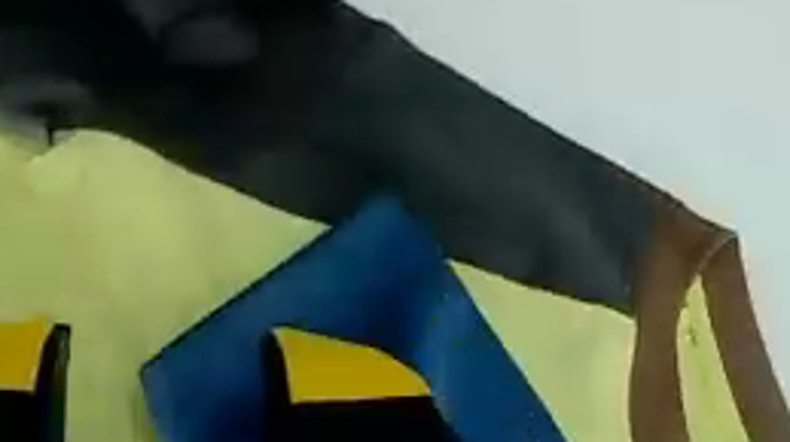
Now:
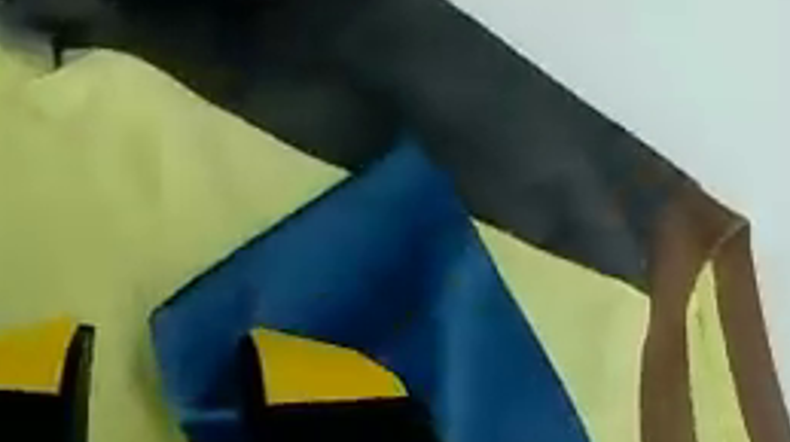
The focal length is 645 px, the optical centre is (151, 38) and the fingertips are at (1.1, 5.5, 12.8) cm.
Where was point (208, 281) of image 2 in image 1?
[195, 336]
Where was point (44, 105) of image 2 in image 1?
[37, 184]
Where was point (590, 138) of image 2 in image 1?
[569, 171]
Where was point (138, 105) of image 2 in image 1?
[124, 180]
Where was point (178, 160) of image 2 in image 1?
[163, 228]
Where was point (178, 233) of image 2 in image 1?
[164, 294]
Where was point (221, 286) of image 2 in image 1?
[208, 340]
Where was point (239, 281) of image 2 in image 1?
[225, 334]
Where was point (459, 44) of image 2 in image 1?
[433, 93]
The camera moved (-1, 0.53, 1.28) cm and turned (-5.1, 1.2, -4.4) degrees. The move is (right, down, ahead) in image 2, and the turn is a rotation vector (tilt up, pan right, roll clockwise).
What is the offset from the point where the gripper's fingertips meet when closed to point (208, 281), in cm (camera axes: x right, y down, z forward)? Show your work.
In image 1: (195, 336)
Lens distortion: significant, but it mostly cancels in the depth
Without the rotation = (195, 336) rotated by (5.1, -1.2, 4.4) degrees = (160, 271)
Shift in x = 160 − 208 = -48 px
Pixels from centre = 160 − 151 = 9 px
Depth = (focal length × move right − pixels from centre × move ahead) / shift = (645 × (-1) − 9 × 1.28) / (-48) = (-645 − 11.52) / (-48) = -656.52 / (-48) = 13.7 cm
Right of the camera ≈ 1.3 cm
Down from the camera ≈ 5.5 cm
Offset = (right, down, depth) − fingertips = (1.3, 5.5, 13.7) − (1.1, 5.5, 12.8) = (0.2, 0.0, 0.9) cm
Between the fingers? maybe
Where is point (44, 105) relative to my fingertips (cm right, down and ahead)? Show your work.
In image 1: (37, 184)
Lens distortion: small
Without the rotation = (37, 184) rotated by (5.1, -1.2, 4.4) degrees = (16, 116)
Shift in x = 16 − 44 = -28 px
Pixels from centre = 16 − 151 = -135 px
Depth = (focal length × move right − pixels from centre × move ahead) / shift = (645 × (-1) − (-135) × 1.28) / (-28) = (-645 − (-172.8)) / (-28) = -472.2 / (-28) = 16.9 cm
Right of the camera = (x − centre x) × depth / focal length = (44 − 151) × 16.9 / 645 = -2.8 cm
Down from the camera = (y − centre y) × depth / focal length = (105 − 38) × 16.9 / 645 = 1.8 cm
Offset = (right, down, depth) − fingertips = (-2.8, 1.8, 16.9) − (1.1, 5.5, 12.8) = (-3.9, -3.7, 4.1) cm
Between the fingers? no
